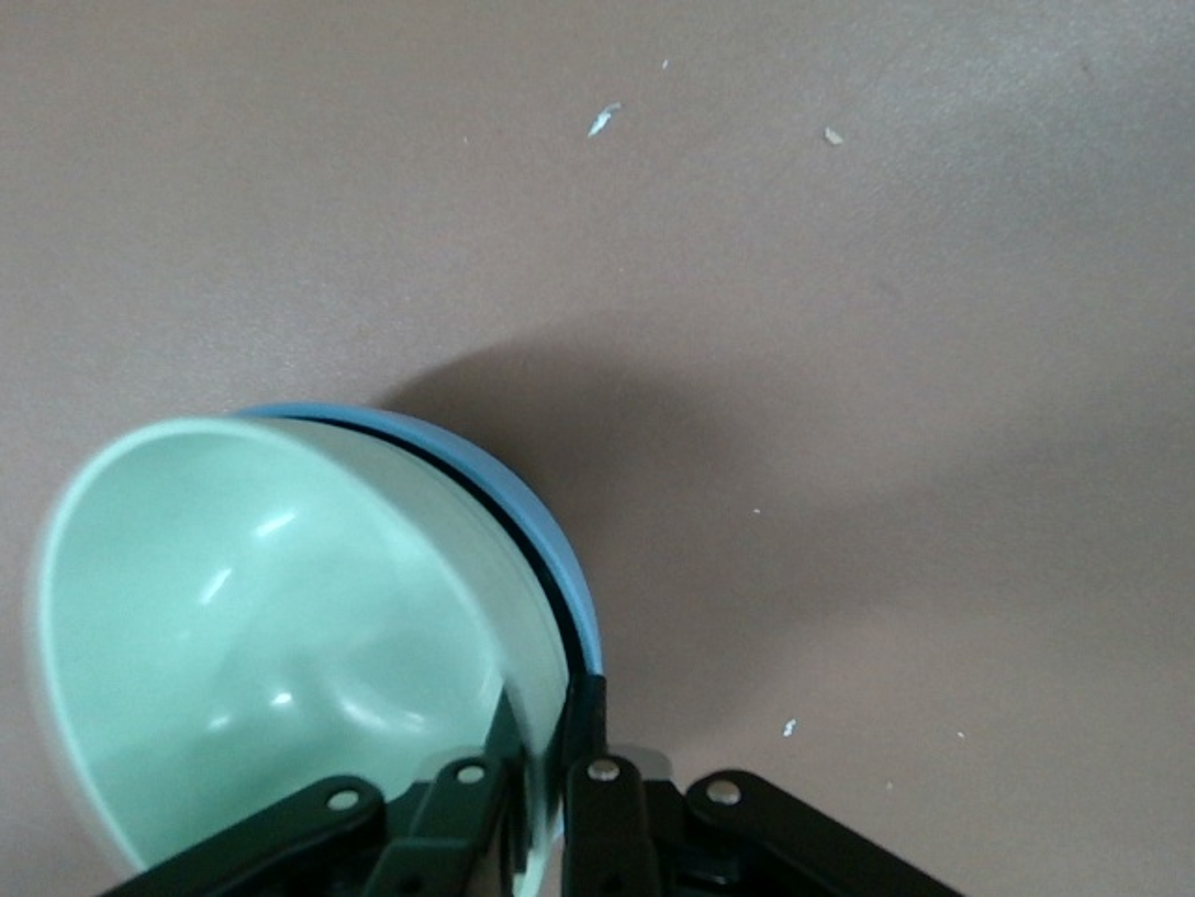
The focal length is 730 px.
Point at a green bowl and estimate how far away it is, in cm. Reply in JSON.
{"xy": [281, 606], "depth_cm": 18.6}
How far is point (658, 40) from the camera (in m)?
0.176
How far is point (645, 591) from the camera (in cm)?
20.9
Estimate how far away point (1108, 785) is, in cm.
19.8
